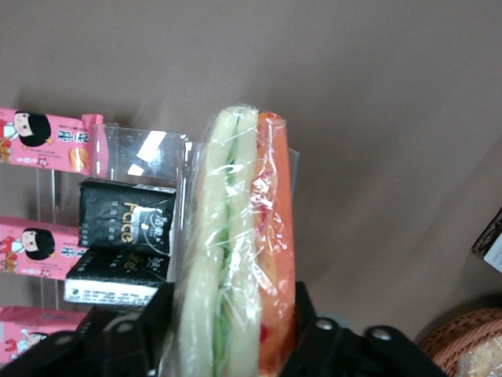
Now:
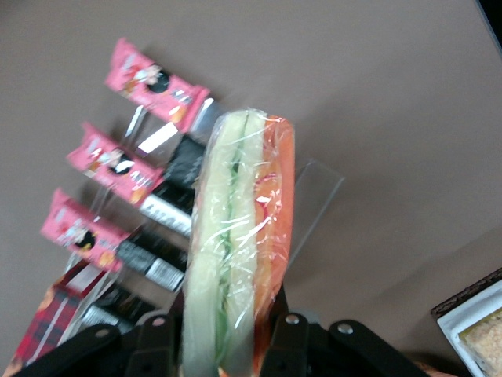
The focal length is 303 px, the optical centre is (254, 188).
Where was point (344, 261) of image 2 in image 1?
[353, 238]
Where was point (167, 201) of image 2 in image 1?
[95, 275]
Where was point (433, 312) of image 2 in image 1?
[475, 250]
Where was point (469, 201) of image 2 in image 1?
[463, 111]
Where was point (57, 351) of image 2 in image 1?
on the gripper
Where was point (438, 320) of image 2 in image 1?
[485, 258]
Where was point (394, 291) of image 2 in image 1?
[422, 246]
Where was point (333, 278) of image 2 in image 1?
[349, 261]
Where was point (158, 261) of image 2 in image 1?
hidden
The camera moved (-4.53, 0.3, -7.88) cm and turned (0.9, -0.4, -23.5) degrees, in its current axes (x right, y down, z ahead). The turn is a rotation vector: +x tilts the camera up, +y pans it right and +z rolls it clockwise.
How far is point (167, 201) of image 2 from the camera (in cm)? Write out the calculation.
In image 1: (95, 275)
Lens distortion: small
Corrected for the turn = (95, 275) rotated by (-0.9, 0.4, 23.5) degrees = (75, 209)
Shift in x = 75 - 167 = -92 px
Pixels from centre = 75 - 254 = -179 px
Depth = (focal length * move right - pixels from centre * move ahead) / shift = (303 * (-4.53) - (-179) * (-7.88)) / (-92) = (-1372.59 - 1410.52) / (-92) = -2783.11 / (-92) = 30.3 cm
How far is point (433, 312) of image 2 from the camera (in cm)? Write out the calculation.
In image 1: (475, 250)
Lens distortion: small
Corrected for the turn = (475, 250) rotated by (-0.9, 0.4, 23.5) degrees = (435, 340)
Shift in y = 340 - 312 = 28 px
Pixels from centre = 340 - 188 = 152 px
Depth = (focal length * move down - pixels from centre * move ahead) / shift = (303 * 0.3 - 152 * (-7.88)) / 28 = (90.9 - (-1197.76)) / 28 = 1288.66 / 28 = 46.0 cm
